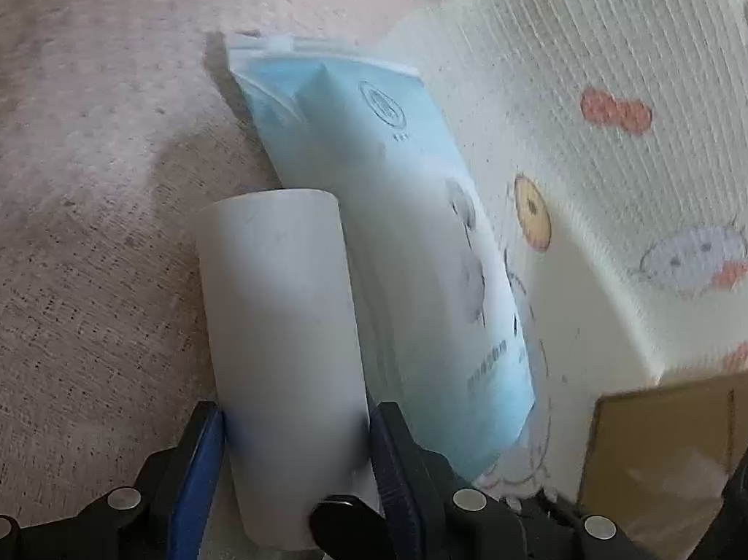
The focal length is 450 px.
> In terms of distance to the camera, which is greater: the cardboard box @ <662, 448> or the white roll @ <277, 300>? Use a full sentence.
Seen from the camera, of the cardboard box @ <662, 448> and the white roll @ <277, 300> the further one is the cardboard box.
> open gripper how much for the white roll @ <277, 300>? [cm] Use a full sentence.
The white roll @ <277, 300> is roughly 3.9 centimetres across.
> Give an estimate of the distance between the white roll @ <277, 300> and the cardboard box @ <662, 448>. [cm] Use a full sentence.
The Euclidean distance from the white roll @ <277, 300> to the cardboard box @ <662, 448> measures 29.9 centimetres.
